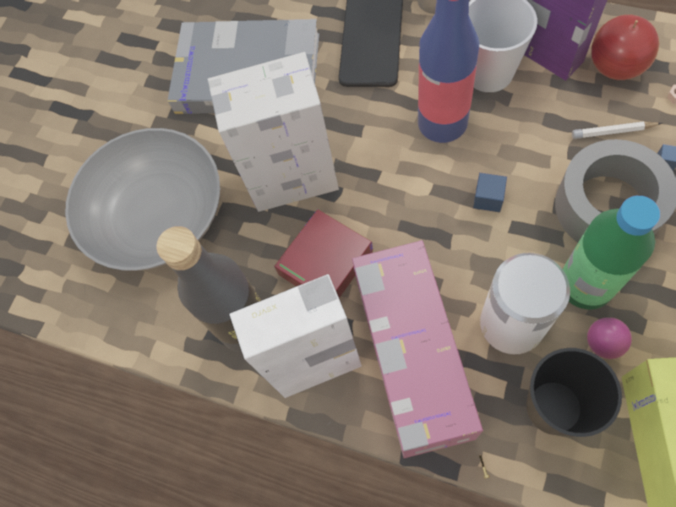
Query: The box at [297, 337] and the point at [618, 322]: which of them is farther from the lens?
Result: The point at [618, 322].
Query: Checking: how far is the ball at [609, 338] from my camera right now? A rough figure will do.
Result: 63 cm.
Query: Which is further off, the point at [473, 14] or the point at [198, 471]?
Result: The point at [198, 471].
Query: Which of these two is further from the camera: the point at [410, 287], the point at [204, 91]?
Result: The point at [204, 91].
Query: Measure the point at [410, 287] to the box at [297, 337], straight line. A rough figure will do.
Result: 16 cm.
